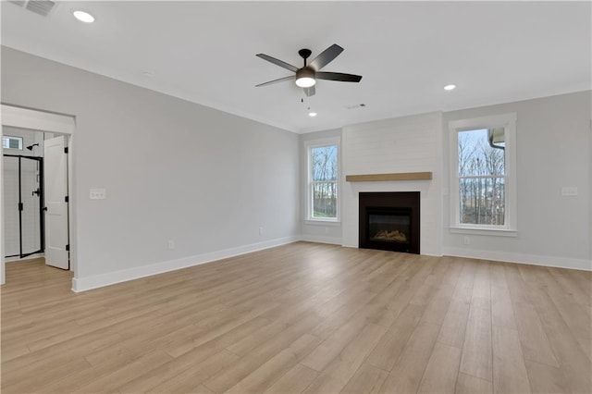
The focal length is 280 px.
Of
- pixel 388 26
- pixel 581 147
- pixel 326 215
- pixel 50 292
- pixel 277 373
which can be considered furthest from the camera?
pixel 326 215

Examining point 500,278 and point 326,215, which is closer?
point 500,278

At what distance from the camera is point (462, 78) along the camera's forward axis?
156 inches

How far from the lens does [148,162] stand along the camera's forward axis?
4.06 metres

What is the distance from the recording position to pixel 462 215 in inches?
207

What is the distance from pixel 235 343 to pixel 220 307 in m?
0.77

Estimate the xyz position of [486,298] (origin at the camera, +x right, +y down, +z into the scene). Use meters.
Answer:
(2.12, 1.13, 3.10)

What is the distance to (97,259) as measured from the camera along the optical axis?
3.51 m

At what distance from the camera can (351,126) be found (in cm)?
625

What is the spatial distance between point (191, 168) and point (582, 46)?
17.5ft

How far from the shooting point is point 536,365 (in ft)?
6.12

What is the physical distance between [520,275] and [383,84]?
134 inches

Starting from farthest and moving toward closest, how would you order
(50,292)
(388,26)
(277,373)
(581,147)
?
(581,147) > (50,292) > (388,26) > (277,373)

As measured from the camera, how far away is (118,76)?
3693mm

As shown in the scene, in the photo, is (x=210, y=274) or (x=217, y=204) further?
(x=217, y=204)

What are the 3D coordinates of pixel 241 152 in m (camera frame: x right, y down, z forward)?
(-1.07, -0.89, 5.52)

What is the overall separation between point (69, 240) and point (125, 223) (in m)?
1.44

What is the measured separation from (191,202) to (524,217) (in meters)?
5.57

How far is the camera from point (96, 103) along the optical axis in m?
3.54

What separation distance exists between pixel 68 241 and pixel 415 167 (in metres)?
6.21

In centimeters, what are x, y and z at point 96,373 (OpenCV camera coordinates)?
(-129, 114, 180)

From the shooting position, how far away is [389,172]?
580 centimetres

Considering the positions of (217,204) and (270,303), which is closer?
(270,303)
